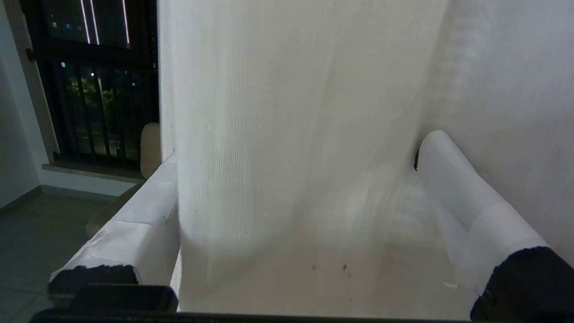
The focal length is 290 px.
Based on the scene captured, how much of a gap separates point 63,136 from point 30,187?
46.2 cm

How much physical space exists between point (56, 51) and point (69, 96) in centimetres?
28.9

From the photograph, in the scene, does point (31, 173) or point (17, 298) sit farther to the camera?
point (31, 173)

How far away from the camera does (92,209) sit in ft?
6.720

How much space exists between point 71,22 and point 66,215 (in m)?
1.261

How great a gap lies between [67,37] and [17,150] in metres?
0.881

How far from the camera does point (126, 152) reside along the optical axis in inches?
82.04

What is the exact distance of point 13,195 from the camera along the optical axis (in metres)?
1.980

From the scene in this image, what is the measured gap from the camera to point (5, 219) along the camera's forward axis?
6.224ft

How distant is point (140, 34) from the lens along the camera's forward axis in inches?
65.80

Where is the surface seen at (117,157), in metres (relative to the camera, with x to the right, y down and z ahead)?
(-1.267, -0.056, 2.112)

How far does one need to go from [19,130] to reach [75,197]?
568 millimetres

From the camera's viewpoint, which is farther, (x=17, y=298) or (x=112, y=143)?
(x=112, y=143)

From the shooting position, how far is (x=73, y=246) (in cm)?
176.8

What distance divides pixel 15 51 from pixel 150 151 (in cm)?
102.7

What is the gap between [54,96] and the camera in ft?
6.237

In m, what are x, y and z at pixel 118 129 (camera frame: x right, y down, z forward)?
(-1.190, -0.250, 1.993)

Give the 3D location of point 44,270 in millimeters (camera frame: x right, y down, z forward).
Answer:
(-1391, 598, 1613)

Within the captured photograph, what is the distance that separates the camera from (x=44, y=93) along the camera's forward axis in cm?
187.1

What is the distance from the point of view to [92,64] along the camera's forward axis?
1777mm
